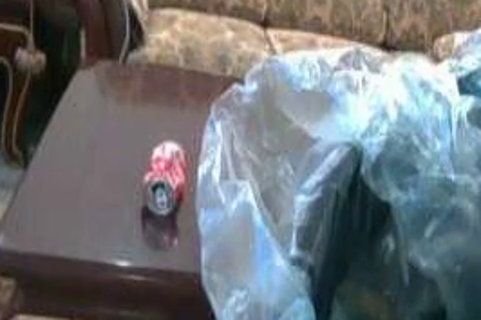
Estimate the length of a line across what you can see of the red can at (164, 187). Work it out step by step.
True span ≈ 13.3 cm
Endpoints: (164, 141), (164, 216)
Apparent span = 216 − 141 = 75 px
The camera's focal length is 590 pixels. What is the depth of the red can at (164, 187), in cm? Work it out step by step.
Distance = focal length × true span ÷ apparent span = 590 × 13.3 ÷ 75 = 104.6 cm
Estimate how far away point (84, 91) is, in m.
1.379
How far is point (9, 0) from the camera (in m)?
2.003
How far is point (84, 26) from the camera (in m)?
1.975
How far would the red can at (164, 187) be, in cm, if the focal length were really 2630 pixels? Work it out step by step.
Distance = focal length × true span ÷ apparent span = 2630 × 13.3 ÷ 75 = 466.4 cm
